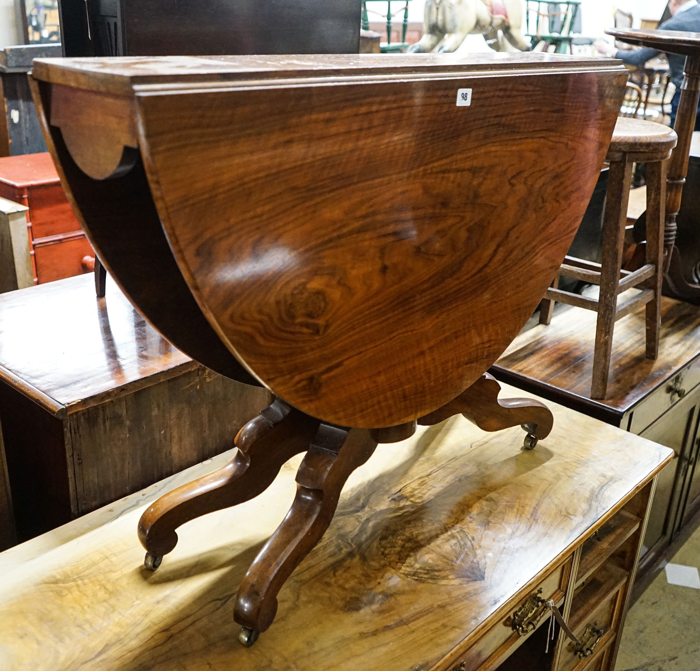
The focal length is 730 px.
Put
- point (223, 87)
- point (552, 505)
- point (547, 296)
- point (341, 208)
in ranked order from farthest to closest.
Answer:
point (547, 296) → point (552, 505) → point (341, 208) → point (223, 87)

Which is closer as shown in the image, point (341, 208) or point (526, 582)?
point (341, 208)

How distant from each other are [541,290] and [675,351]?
1.01 meters

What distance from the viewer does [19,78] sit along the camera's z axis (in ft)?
9.71

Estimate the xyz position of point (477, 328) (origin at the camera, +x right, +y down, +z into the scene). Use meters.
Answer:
(0.20, -0.01, 1.12)

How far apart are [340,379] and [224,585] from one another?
386mm

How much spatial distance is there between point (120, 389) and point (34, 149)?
2.25 m

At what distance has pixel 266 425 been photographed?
1.10 m

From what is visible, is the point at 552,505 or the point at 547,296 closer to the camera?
the point at 552,505

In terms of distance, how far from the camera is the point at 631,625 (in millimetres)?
1924

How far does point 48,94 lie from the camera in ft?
2.47

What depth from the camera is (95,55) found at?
1535mm

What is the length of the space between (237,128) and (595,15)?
662 centimetres

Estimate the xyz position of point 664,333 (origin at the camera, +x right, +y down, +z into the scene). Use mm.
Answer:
(924, -7, 2143)

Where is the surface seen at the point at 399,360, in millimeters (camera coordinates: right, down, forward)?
(67, 34, 994)

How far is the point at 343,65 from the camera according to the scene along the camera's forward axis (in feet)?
2.68

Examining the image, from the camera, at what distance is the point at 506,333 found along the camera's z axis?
118 cm

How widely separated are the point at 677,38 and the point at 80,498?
5.74ft

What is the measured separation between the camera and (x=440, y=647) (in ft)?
3.19

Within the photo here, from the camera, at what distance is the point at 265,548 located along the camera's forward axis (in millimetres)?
1000

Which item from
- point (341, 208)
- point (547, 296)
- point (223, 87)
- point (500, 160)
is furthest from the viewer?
point (547, 296)

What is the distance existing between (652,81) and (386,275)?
5.25m

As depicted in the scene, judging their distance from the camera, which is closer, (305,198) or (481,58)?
(305,198)
